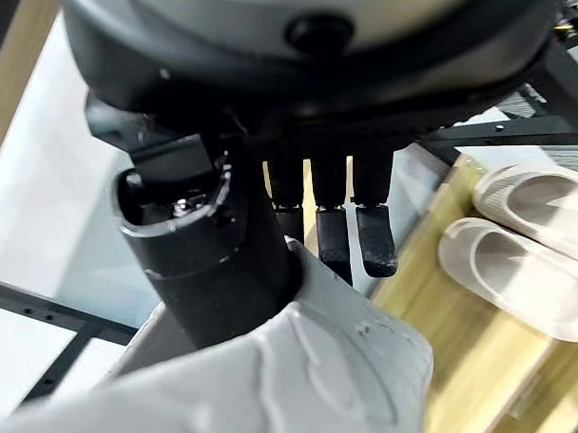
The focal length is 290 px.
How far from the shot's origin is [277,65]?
0.150 ft

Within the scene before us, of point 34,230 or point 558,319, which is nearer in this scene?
point 558,319

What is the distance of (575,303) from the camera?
30.3 centimetres

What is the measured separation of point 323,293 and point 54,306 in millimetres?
568

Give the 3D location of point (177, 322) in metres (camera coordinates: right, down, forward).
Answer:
(-0.027, 0.025, 0.068)

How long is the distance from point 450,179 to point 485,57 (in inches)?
19.65

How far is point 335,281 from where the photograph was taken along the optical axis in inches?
3.01

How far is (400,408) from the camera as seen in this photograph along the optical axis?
0.059 metres

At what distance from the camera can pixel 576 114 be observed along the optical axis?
0.236 metres

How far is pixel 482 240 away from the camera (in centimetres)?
39.9

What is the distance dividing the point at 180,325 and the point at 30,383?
1.560ft

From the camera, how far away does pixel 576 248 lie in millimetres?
323

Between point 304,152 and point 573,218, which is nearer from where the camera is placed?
point 304,152

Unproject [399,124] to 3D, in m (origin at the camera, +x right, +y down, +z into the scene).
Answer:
(0.024, -0.020, 0.062)

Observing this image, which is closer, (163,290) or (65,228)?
(163,290)

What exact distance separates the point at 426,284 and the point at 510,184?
21.1 cm

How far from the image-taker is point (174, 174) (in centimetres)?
5.9

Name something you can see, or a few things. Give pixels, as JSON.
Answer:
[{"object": "slipper", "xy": [524, 286]}]
